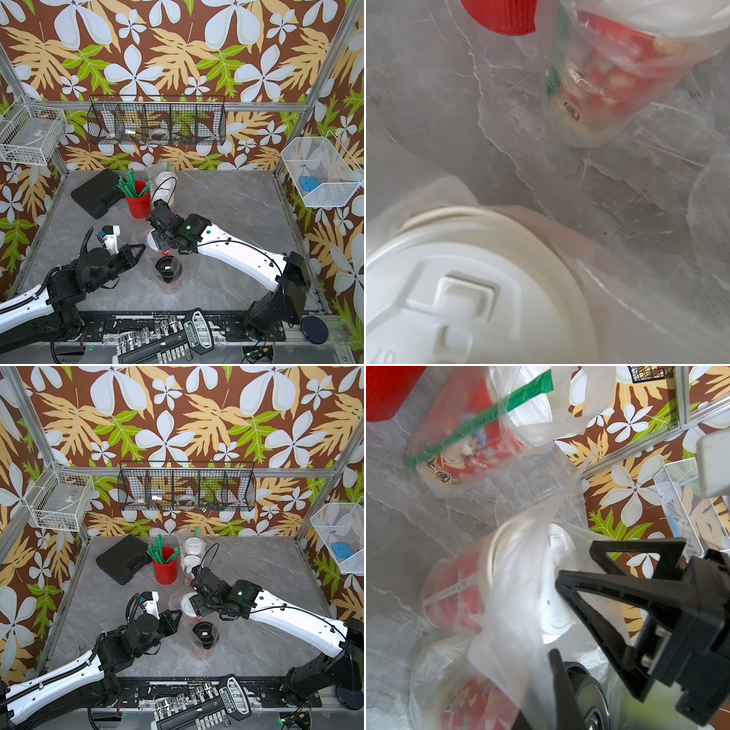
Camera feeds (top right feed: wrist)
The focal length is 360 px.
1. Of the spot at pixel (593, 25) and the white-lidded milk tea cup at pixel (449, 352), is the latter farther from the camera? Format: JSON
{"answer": false}
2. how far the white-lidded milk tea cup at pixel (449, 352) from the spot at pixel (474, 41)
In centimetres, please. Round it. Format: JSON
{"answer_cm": 28}
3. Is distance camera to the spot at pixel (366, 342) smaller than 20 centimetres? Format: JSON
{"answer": true}
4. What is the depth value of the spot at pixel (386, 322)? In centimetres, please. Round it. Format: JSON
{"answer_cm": 10}
